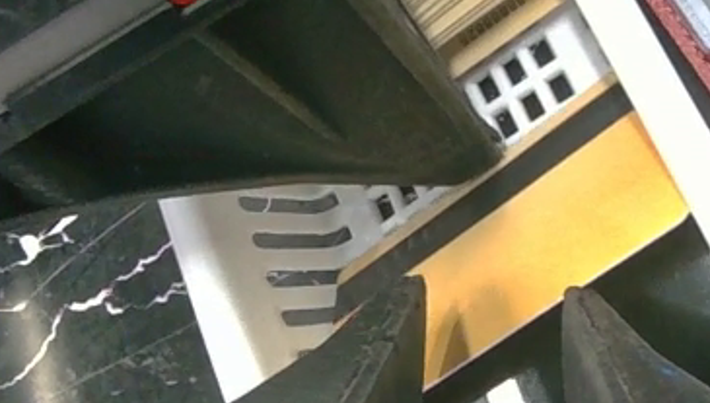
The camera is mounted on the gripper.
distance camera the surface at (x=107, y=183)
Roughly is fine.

15 cm

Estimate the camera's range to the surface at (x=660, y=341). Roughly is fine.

16 cm

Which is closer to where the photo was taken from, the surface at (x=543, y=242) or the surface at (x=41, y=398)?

the surface at (x=543, y=242)

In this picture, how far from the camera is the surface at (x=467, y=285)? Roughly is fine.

17 cm

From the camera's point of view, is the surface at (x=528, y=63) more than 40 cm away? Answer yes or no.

no

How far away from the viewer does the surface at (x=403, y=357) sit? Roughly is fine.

11 cm

